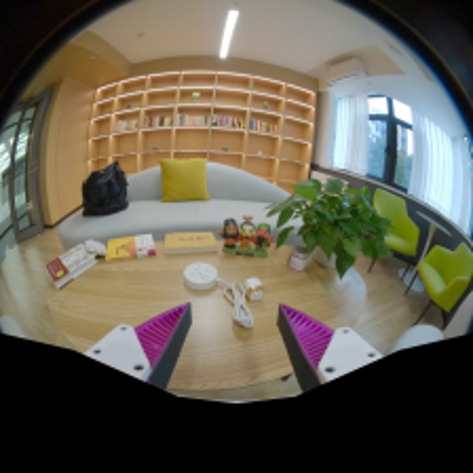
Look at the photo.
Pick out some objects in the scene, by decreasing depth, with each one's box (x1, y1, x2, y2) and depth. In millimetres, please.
yellow pillow: [160, 158, 209, 203], 1385 mm
black bag: [82, 163, 129, 215], 942 mm
yellow book: [165, 232, 217, 253], 685 mm
colorful figurine: [256, 224, 272, 249], 674 mm
colorful figurine: [220, 217, 239, 249], 672 mm
colorful figurine: [239, 215, 258, 249], 672 mm
white jar: [287, 245, 310, 270], 613 mm
yellow book: [106, 234, 156, 262], 602 mm
white round power strip: [184, 264, 217, 289], 515 mm
green potted plant: [266, 177, 393, 279], 493 mm
white power cable: [217, 279, 253, 327], 486 mm

